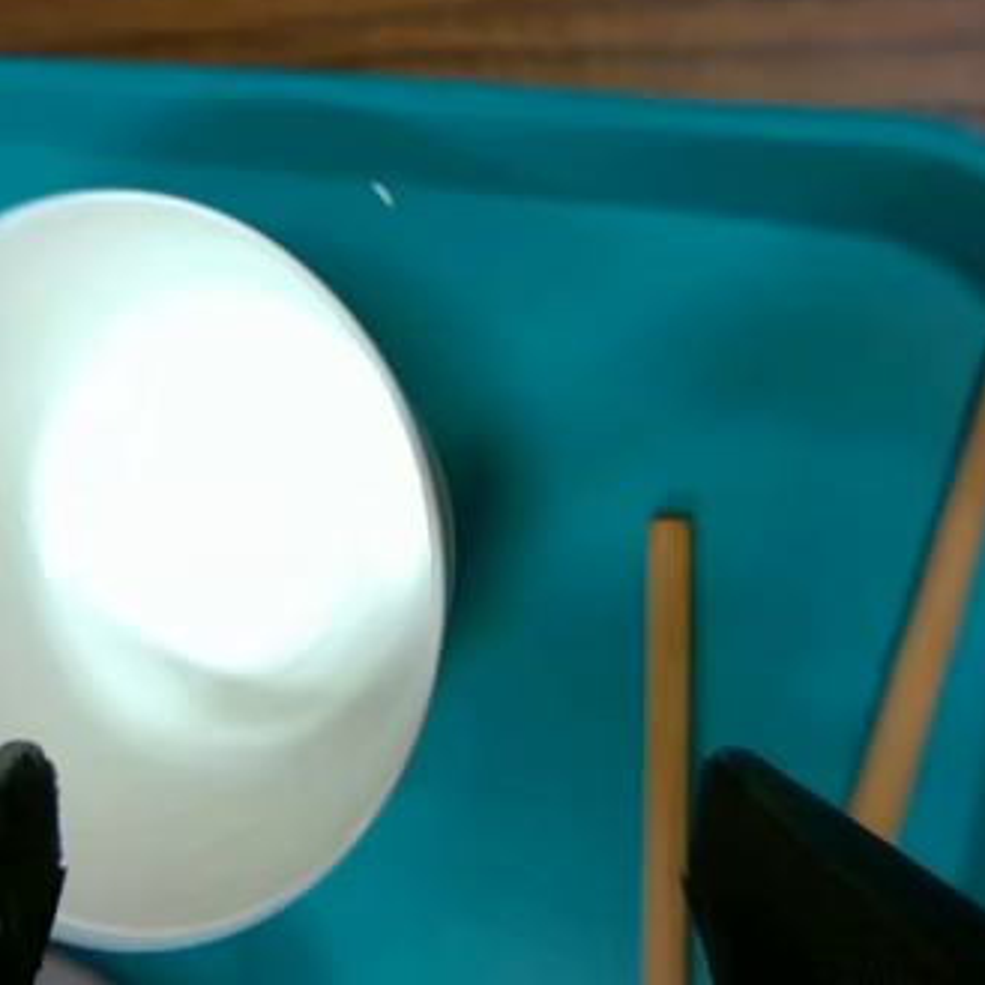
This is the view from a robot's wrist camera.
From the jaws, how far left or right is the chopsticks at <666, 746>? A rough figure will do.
From here, 5 centimetres to the right.
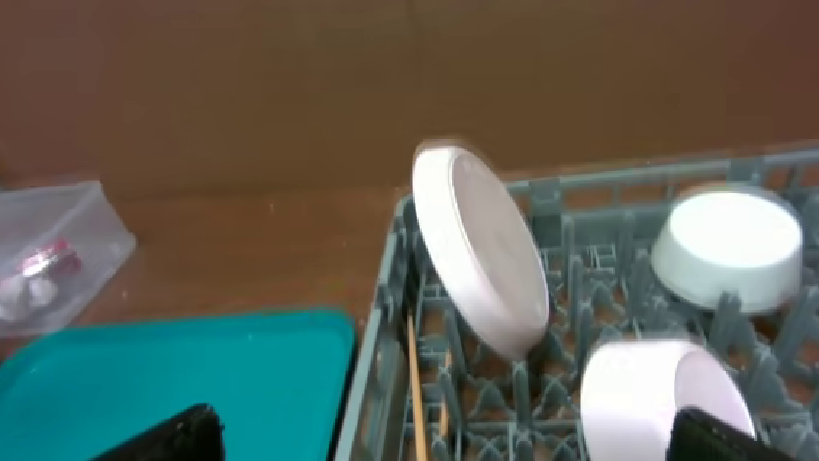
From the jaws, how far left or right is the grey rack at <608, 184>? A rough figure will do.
From here, 16 centimetres to the right.
